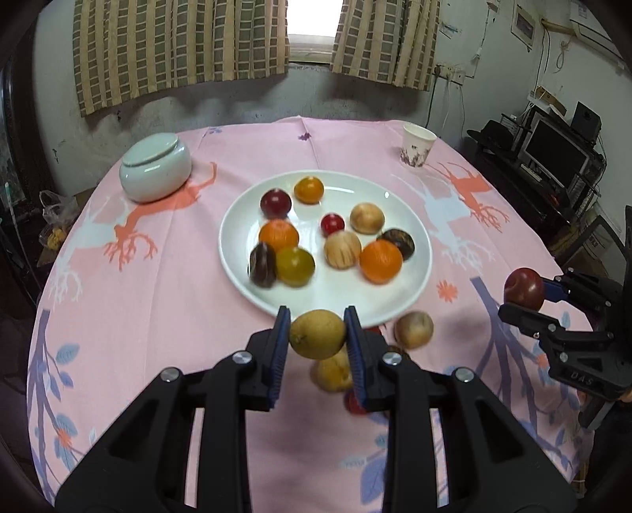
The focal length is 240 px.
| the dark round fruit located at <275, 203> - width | 4.0 cm. |
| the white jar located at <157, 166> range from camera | 30.2 cm. |
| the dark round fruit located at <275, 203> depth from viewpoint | 30.2 cm. |
